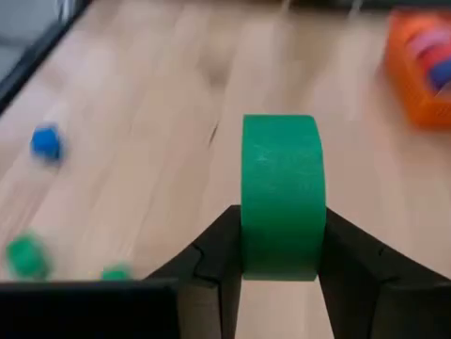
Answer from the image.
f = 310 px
Query: To back away from the orange basket near x=436, y=112, should the gripper move toward the left or right side of the image?
Result: left
Query: For someone being photographed and looking back at this camera, is the orange basket near x=436, y=112 on their right or left?
Result: left
